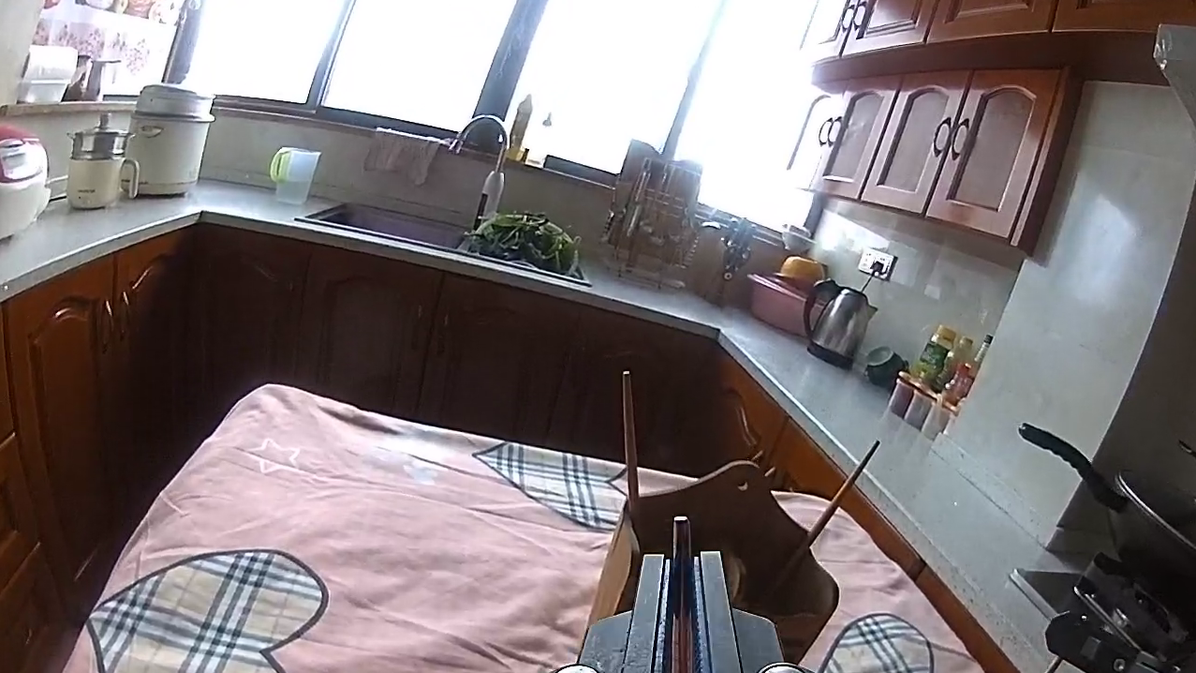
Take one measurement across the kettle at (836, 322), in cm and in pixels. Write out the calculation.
True span ≈ 19.7 cm
Endpoints: (803, 308), (864, 335)
Span in pixels = √((864 - 803)² + (335 - 308)²) = 67 px
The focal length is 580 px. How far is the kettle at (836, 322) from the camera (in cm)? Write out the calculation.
Distance from the camera = focal length × true span / span in pixels = 580 × 19.7 / 67 = 170.5 cm
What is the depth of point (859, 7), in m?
1.363
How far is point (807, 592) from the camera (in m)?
0.390
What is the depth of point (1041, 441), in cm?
66.0
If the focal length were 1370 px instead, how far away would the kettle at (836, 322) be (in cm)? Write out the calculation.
Distance from the camera = focal length × true span / span in pixels = 1370 × 19.7 / 67 = 402.8 cm
